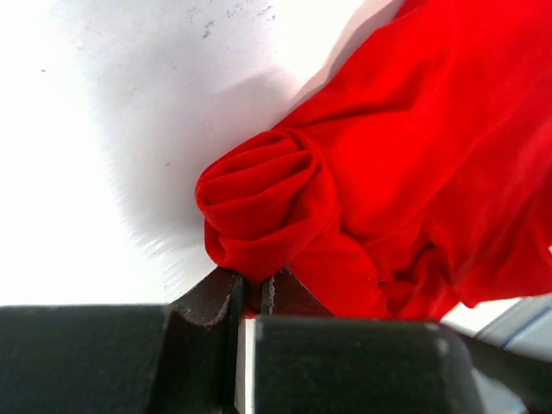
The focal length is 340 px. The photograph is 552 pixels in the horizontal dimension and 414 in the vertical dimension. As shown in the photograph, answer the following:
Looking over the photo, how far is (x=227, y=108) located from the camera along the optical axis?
12.4 cm

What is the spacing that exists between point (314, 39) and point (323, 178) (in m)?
0.051

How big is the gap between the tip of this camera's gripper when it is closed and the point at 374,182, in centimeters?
6.0

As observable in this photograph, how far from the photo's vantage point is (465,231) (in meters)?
0.202

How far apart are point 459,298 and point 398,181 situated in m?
0.126

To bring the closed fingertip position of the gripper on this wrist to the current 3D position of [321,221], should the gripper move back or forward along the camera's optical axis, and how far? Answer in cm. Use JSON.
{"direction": "back", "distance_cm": 1.9}

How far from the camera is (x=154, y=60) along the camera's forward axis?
10.6 centimetres

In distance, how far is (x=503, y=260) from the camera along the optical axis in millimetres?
231

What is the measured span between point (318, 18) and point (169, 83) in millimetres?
57

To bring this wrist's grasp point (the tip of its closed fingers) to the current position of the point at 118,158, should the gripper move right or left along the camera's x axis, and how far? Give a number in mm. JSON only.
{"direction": "left", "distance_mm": 49}

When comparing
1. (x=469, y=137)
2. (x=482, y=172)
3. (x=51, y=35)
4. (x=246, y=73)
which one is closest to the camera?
(x=51, y=35)

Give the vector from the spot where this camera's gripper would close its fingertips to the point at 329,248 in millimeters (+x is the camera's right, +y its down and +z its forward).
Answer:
(31, 0, 5)

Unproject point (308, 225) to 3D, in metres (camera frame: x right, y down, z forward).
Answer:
(0.012, 0.006, 0.125)

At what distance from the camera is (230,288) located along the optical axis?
0.300 ft

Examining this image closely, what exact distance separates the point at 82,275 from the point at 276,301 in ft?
0.317

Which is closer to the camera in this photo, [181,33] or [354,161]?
[181,33]

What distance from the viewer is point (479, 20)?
13.6cm

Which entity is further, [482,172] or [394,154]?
[482,172]

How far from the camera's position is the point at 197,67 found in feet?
0.368

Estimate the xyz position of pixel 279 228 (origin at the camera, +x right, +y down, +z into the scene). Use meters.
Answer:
(0.002, 0.007, 0.128)

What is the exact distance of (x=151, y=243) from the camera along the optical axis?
0.142 metres

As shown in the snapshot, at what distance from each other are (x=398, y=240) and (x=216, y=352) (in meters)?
0.159

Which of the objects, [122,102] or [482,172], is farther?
[482,172]

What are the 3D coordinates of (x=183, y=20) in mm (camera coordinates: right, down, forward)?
(-28, -58, 103)

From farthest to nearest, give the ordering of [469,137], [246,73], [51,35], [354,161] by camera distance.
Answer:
[469,137] > [354,161] > [246,73] > [51,35]

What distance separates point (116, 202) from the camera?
126mm

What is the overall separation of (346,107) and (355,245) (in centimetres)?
6.7
